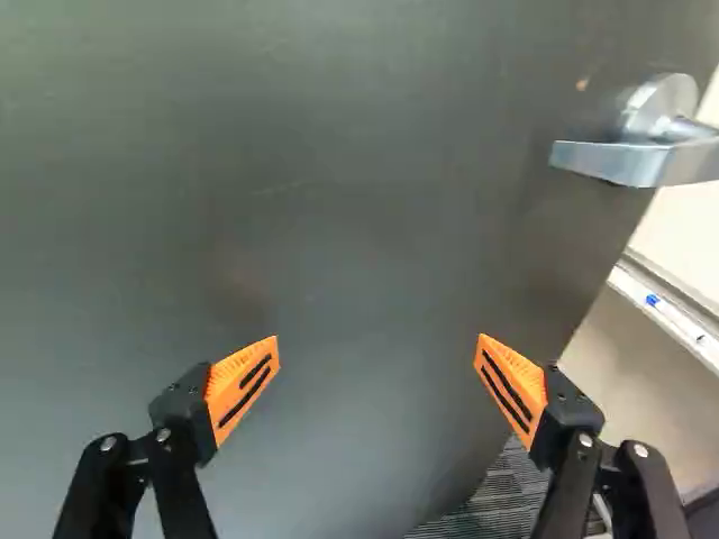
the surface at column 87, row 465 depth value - 0.091 metres
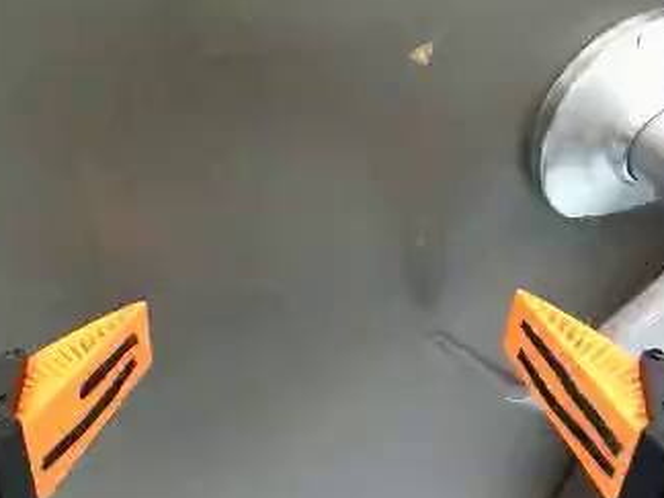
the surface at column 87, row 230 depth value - 0.169 metres
